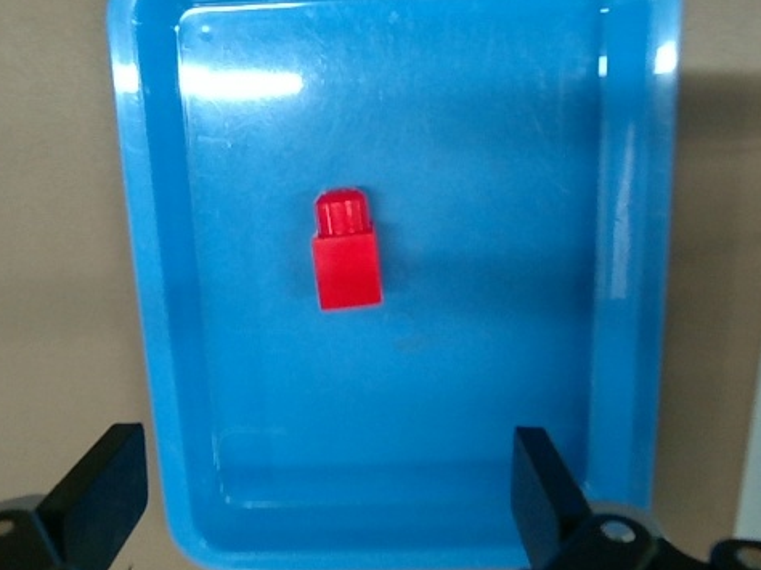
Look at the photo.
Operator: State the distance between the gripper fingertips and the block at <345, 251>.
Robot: around 150 mm
